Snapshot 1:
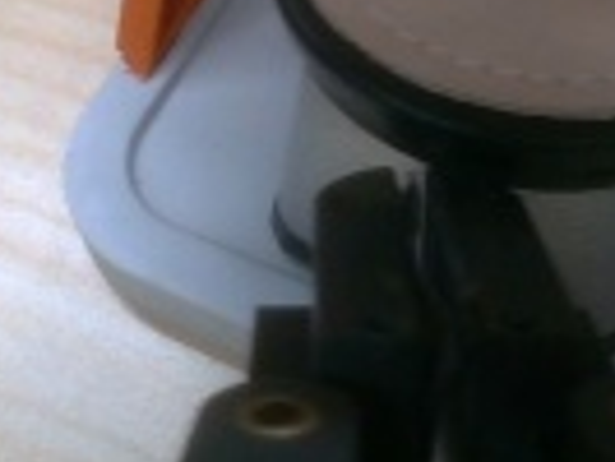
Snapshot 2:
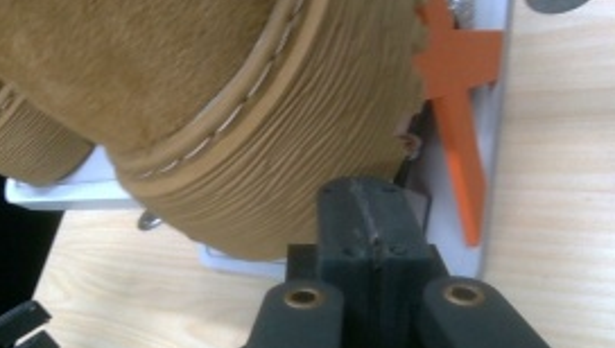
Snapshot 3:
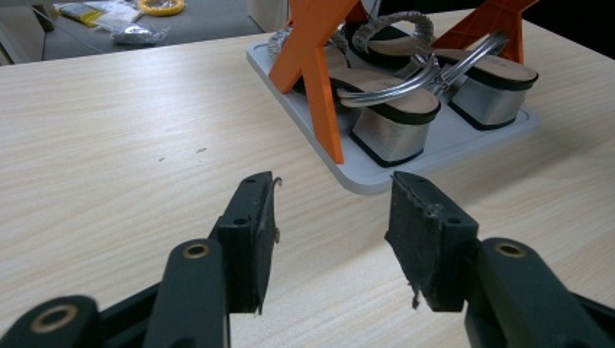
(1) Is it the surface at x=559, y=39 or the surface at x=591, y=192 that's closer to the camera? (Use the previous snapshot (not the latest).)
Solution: the surface at x=591, y=192
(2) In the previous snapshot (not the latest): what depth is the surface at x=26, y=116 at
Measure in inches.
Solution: 9.0 inches
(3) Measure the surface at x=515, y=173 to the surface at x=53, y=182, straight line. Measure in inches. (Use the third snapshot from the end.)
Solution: 3.7 inches
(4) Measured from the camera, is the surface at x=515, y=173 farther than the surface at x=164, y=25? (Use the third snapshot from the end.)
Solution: no
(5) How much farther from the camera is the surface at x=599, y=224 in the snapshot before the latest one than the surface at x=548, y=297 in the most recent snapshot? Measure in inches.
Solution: 8.0 inches
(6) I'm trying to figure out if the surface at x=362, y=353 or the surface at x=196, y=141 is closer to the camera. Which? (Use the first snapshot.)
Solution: the surface at x=362, y=353
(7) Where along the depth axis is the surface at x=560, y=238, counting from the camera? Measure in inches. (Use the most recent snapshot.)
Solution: 9.5 inches
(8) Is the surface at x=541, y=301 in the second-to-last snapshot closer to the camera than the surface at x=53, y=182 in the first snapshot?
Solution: no
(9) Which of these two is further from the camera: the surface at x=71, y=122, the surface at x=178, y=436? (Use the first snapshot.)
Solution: the surface at x=71, y=122
